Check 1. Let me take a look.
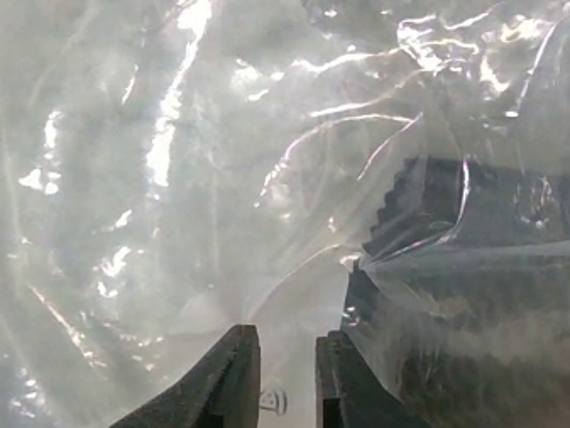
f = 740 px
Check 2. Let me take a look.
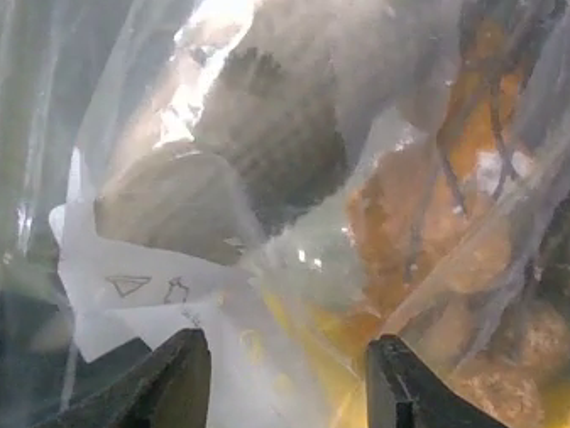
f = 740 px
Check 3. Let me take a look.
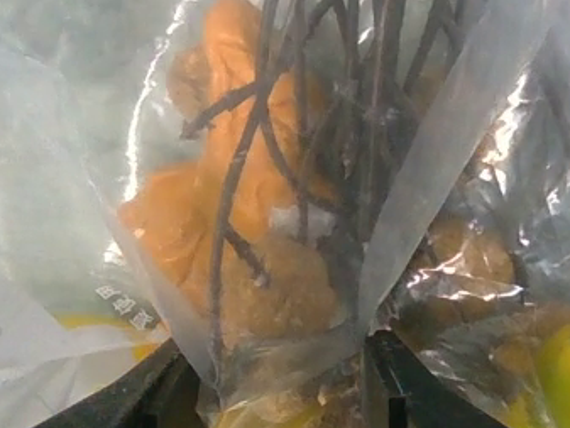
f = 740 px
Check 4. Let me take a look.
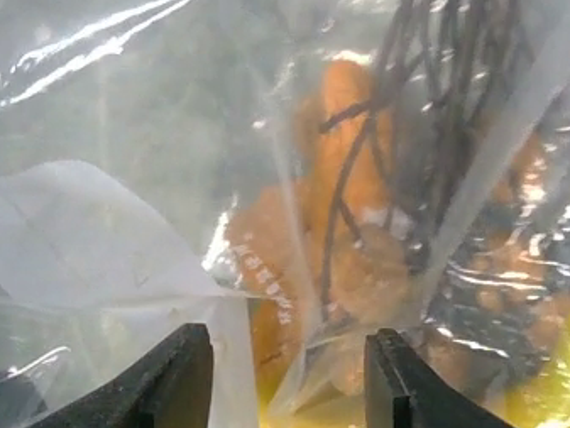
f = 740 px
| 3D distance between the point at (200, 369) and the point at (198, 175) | 12.8cm |
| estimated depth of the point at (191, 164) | 25.8cm |
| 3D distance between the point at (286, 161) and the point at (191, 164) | 3.8cm |
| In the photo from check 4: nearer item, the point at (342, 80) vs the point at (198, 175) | the point at (342, 80) |
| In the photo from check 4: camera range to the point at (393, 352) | 12.5cm |
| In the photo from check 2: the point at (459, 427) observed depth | 8.9cm |
